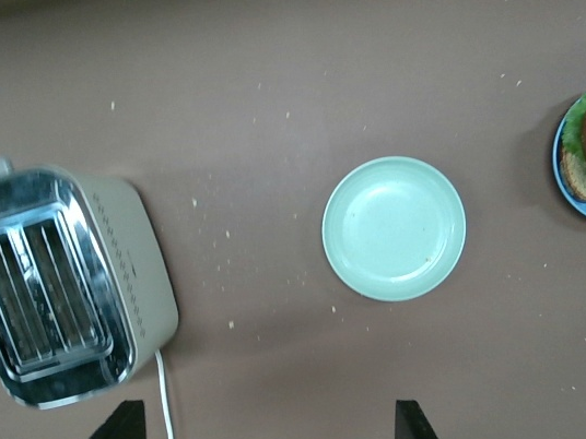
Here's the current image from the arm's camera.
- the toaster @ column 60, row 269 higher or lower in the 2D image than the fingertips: higher
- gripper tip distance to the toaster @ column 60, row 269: 37.5 cm
